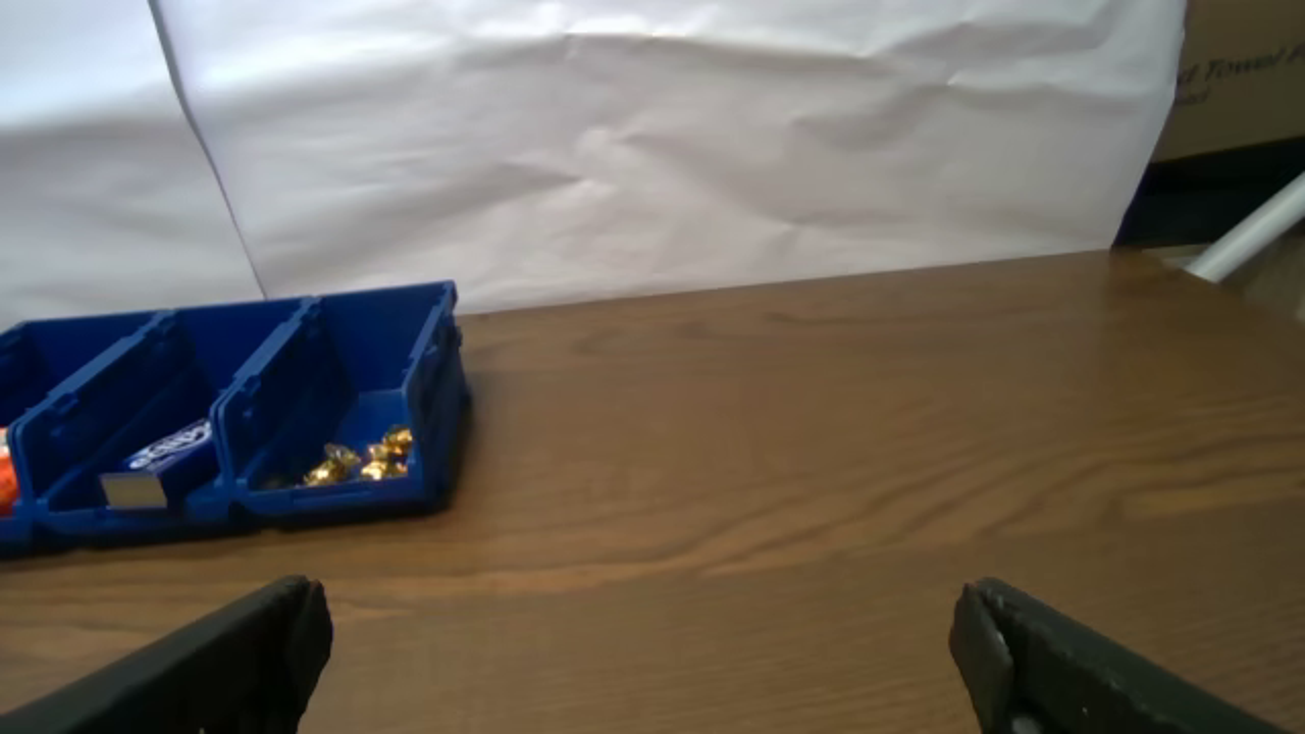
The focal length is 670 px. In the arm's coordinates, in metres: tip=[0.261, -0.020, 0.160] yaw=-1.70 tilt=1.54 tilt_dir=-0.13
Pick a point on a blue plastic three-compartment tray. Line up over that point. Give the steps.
Blue plastic three-compartment tray: at (306, 374)
Where the gripper would land: below the image
Offset right in the image ≈ -0.235 m
Offset up in the image ≈ 0.292 m
Image right, in the arm's axes = (cos(yaw), sin(yaw)) = (cos(-1.70), sin(-1.70)) = (-0.129, -0.992)
Image up, in the arm's axes = (-sin(yaw), cos(yaw)) = (0.992, -0.129)
Move = offset right * image right + offset up * image up = -0.235 * (-0.129, -0.992) + 0.292 * (0.992, -0.129) = (0.320, 0.195) m
New position = tip + move = (0.261, -0.020) + (0.320, 0.195) = (0.581, 0.175) m
Distance to move = sqrt(0.320^2 + 0.195^2) = 0.375 m
Lined up before the move (within 0.02 m)? 0.375 >= 0.02, so no
